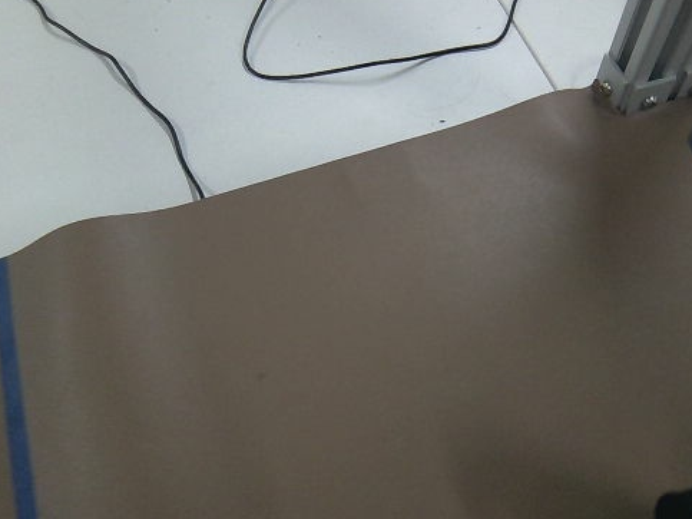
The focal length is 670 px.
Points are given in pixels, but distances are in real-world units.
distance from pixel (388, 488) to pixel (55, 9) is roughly 563 mm
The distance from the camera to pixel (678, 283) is 344 mm.
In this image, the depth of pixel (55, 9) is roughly 645 mm.
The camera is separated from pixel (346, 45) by 598 mm.
